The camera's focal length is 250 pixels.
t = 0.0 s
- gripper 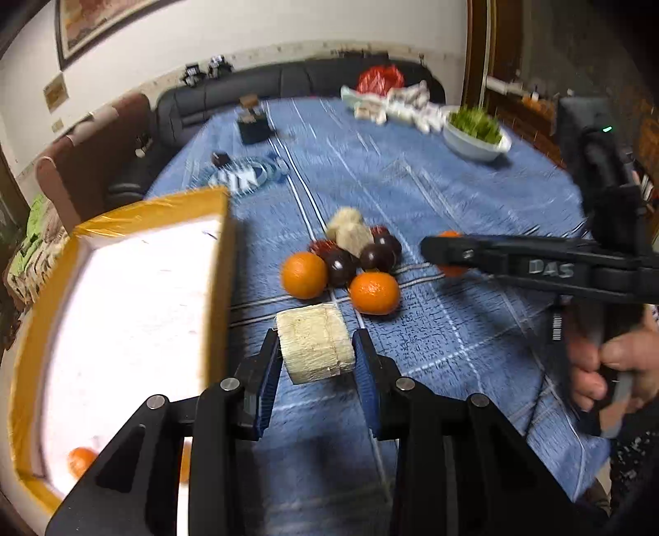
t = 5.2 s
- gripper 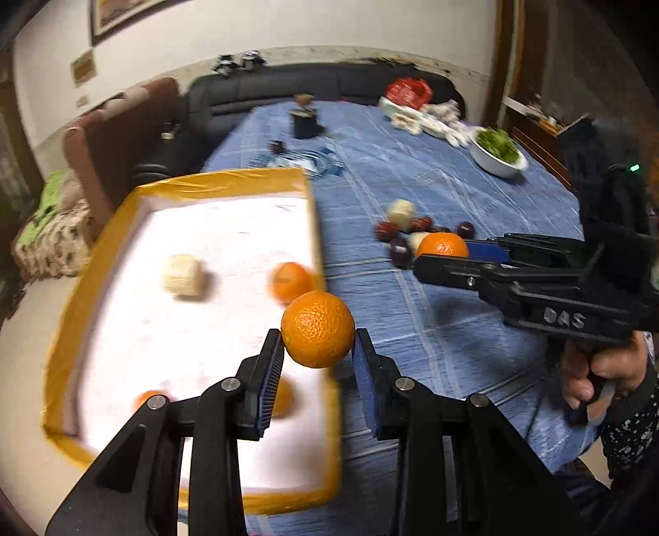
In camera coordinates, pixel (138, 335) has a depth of 17.9cm.
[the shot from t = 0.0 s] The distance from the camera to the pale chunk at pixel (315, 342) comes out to 10.4cm.
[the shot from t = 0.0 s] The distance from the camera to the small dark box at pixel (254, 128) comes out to 39.7cm.
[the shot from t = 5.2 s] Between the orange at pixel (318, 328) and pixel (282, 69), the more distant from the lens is pixel (282, 69).
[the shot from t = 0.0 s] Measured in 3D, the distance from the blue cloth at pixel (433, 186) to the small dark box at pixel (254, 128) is 31.9cm.
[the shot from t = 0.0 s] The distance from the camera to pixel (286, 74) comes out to 112.4cm.
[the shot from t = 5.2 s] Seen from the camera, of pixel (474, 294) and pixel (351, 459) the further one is pixel (474, 294).
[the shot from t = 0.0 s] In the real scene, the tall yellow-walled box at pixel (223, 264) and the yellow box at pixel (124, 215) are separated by 17.4cm, point to point.
